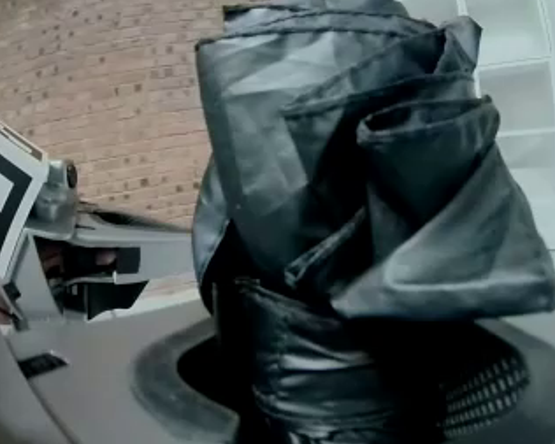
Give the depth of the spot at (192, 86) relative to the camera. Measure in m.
1.257 m
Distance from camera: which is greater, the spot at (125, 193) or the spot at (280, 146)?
The spot at (125, 193)
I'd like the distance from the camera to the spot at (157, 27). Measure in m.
1.146 m
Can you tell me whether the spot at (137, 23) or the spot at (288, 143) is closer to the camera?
The spot at (288, 143)
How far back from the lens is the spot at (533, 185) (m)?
0.743 m
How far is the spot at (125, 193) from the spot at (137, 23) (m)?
0.865 m
